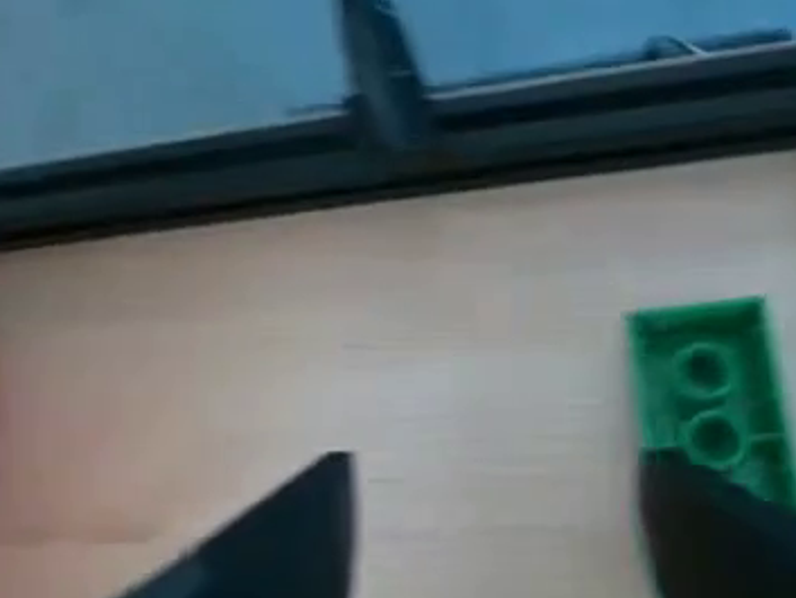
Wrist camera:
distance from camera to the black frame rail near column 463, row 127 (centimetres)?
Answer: 19.7
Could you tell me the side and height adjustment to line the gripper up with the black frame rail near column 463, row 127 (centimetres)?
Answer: left by 0.3 / up by 4.6
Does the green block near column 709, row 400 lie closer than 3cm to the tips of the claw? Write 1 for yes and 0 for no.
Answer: 0
